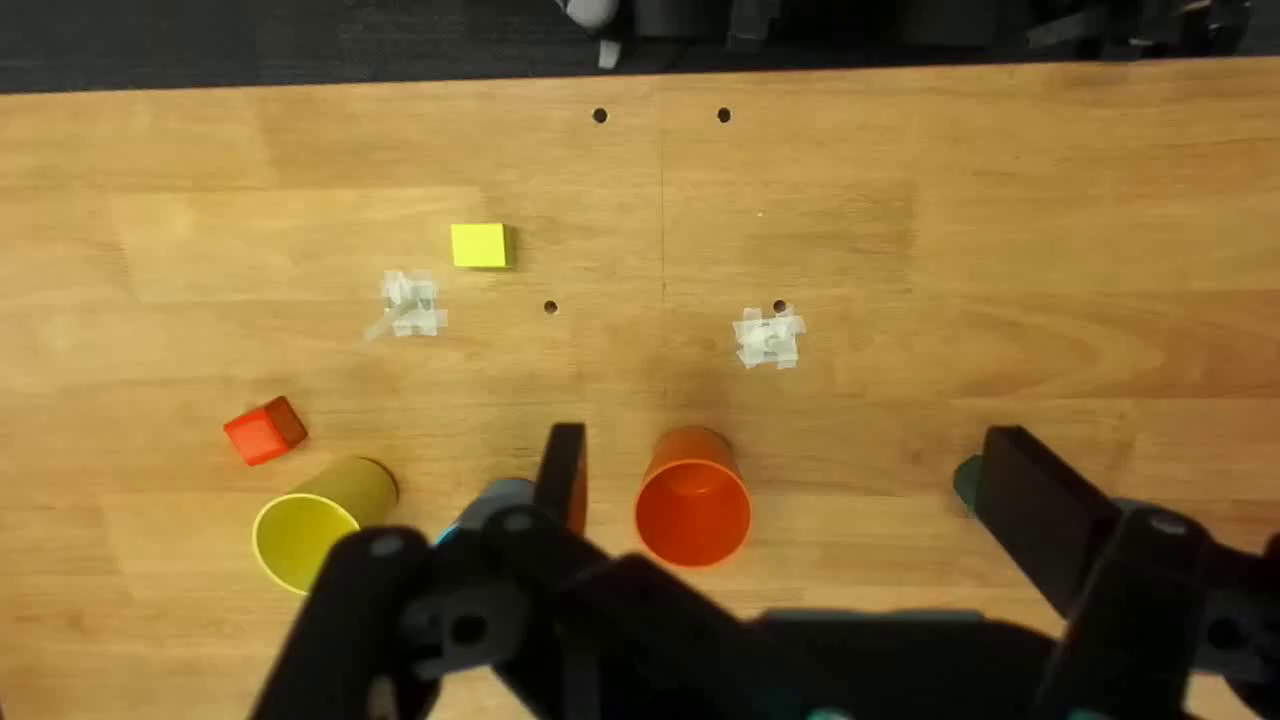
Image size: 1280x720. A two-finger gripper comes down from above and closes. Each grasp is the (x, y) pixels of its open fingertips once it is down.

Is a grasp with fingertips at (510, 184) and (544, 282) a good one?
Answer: No

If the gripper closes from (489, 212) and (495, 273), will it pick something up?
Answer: Yes

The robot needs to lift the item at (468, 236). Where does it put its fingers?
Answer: [[484, 206], [488, 277]]

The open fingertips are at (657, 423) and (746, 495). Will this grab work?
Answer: No

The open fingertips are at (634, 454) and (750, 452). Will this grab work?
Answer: Yes

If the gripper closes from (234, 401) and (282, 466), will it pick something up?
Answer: No

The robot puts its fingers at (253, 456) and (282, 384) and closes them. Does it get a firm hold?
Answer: Yes

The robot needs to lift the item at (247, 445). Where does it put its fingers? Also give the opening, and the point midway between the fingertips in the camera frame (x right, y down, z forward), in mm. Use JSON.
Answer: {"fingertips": [[230, 448], [318, 404]], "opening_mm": 83, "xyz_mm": [-276, 47, 551]}

